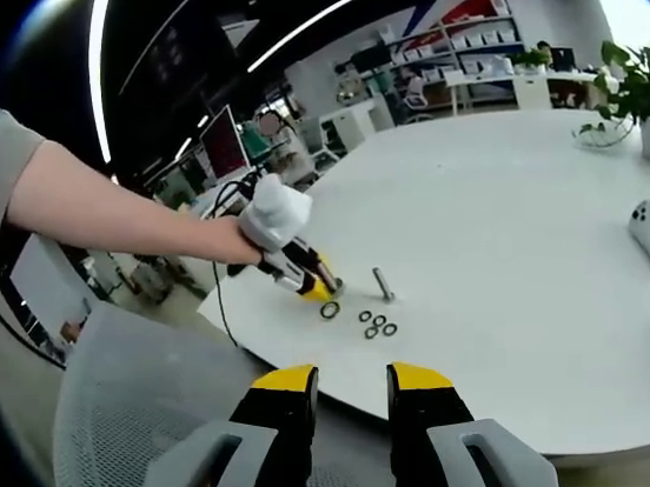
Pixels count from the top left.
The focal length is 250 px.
**How far is the spot at [508, 89] to the spot at [400, 329] in centimetres?**
About 534 cm

**How far is the spot at [486, 151] to the spot at [431, 209] in centimetres?**
About 32 cm

**How far is the spot at [408, 114] to the spot at [359, 135] in centimetres?**
About 141 cm

**From where this photo was taken, how far away is the spot at [508, 89] in centimetres?**
About 308 cm

**What's the distance to the spot at [431, 209] from the camera position in centimetres?**
About 46 cm

**distance camera the spot at [486, 151]
Answer in centimetres.**
About 55 cm

**From the camera, how far is the spot at [400, 329] in centimetres?**
About 29 cm

**At what distance from the camera does the spot at [359, 135] appear in centimetres?**
About 342 cm

